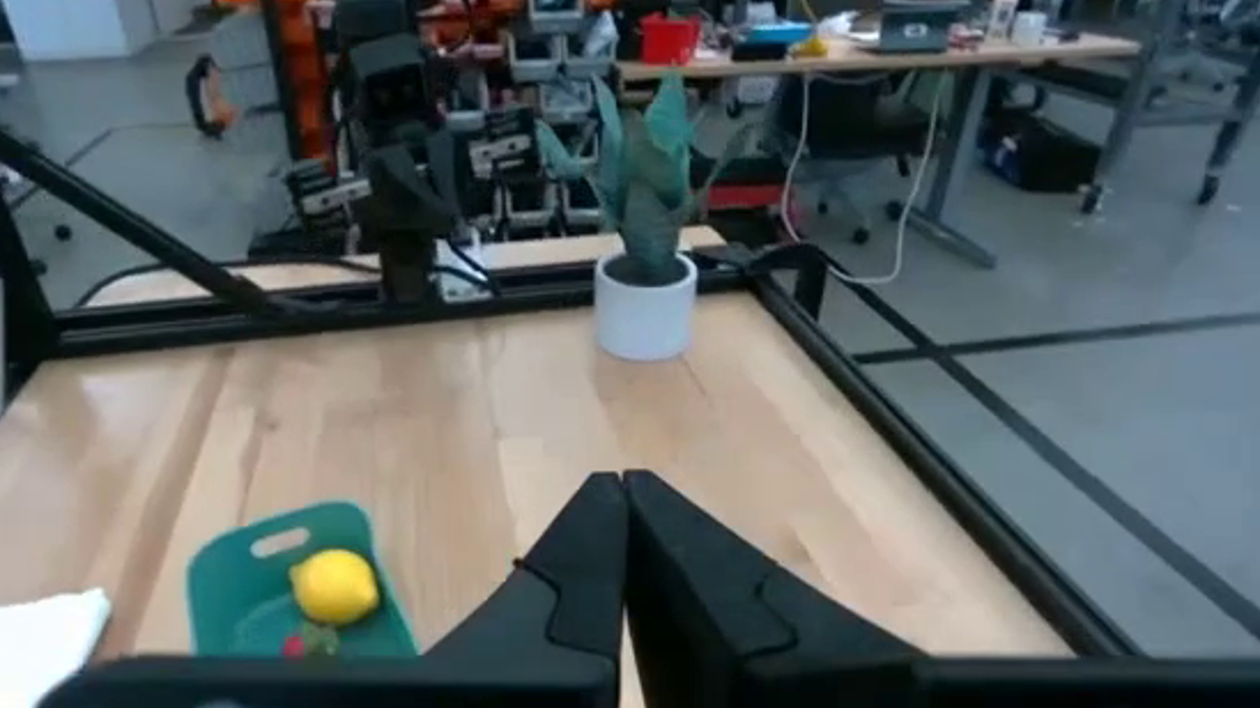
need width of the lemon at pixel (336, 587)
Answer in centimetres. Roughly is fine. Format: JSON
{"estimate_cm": 4}

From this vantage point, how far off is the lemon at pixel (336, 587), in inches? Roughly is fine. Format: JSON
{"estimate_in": 17}

